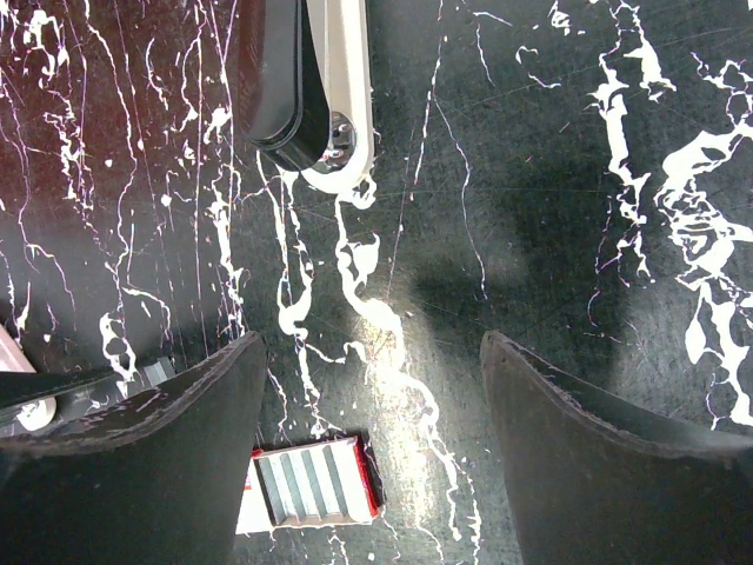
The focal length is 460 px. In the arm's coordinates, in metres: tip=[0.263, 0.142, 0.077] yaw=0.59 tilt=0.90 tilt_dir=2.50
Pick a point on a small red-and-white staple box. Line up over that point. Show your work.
Small red-and-white staple box: at (312, 483)
Where the gripper would land: (432, 325)
Error right in the picture ~ -0.063 m
Error up in the picture ~ -0.083 m
Picture right, in the arm's axes = (cos(yaw), sin(yaw)) = (cos(0.59), sin(0.59)) = (0.831, 0.556)
Picture up, in the arm's axes = (-sin(yaw), cos(yaw)) = (-0.556, 0.831)
Move = error right * picture right + error up * picture up = -0.063 * (0.831, 0.556) + (-0.083) * (-0.556, 0.831) = (-0.006, -0.104) m
Goal = tip + move = (0.263, 0.142) + (-0.006, -0.104) = (0.257, 0.038) m
Length of the move = sqrt((-0.006)**2 + (-0.104)**2) = 0.104 m
Lined up already (within 0.02 m)? 0.104 >= 0.02, so no
